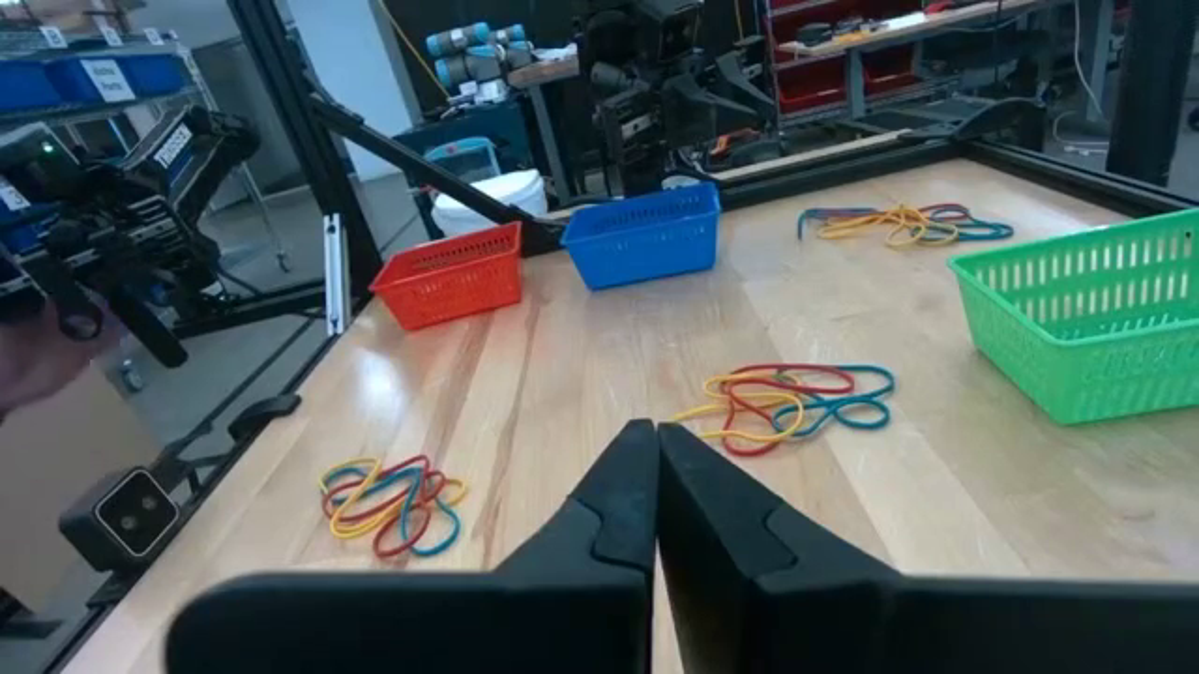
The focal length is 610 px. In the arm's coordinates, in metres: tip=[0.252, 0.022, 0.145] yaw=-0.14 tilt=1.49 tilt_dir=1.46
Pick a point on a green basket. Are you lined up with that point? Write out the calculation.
Green basket: at (1080, 300)
Going straight down, the gripper lands: below the image
Gap right in the image ≈ 0.244 m
Gap up in the image ≈ 0.245 m
Image right, in the arm's axes = (cos(yaw), sin(yaw)) = (cos(-0.14), sin(-0.14)) = (0.990, -0.140)
Image up, in the arm's axes = (-sin(yaw), cos(yaw)) = (0.140, 0.990)
Move = gap right * image right + gap up * image up = 0.244 * (0.990, -0.140) + 0.245 * (0.140, 0.990) = (0.276, 0.208) m
New position = tip + move = (0.252, 0.022) + (0.276, 0.208) = (0.528, 0.230) m
Distance to move = sqrt(0.276^2 + 0.208^2) = 0.346 m
Lined up (within 0.02 m)? 0.346 >= 0.02, so no
